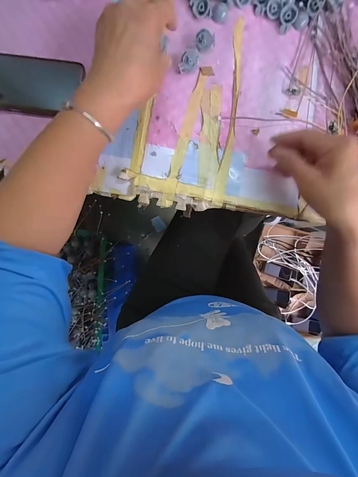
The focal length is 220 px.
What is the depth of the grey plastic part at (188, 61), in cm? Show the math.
Edge pixels: (188, 49), (188, 73)
Physical size ≈ 3.6 cm
Size in pixels = 73 - 49 = 24 px
Depth = focal length * physical size / size in pixels = 220 * 3.6 / 24 = 33.0 cm
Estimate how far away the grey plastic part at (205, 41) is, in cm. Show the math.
Edge pixels: (204, 28), (204, 52)
Physical size ≈ 3.4 cm
Size in pixels = 52 - 28 = 24 px
Depth = focal length * physical size / size in pixels = 220 * 3.4 / 24 = 31.2 cm
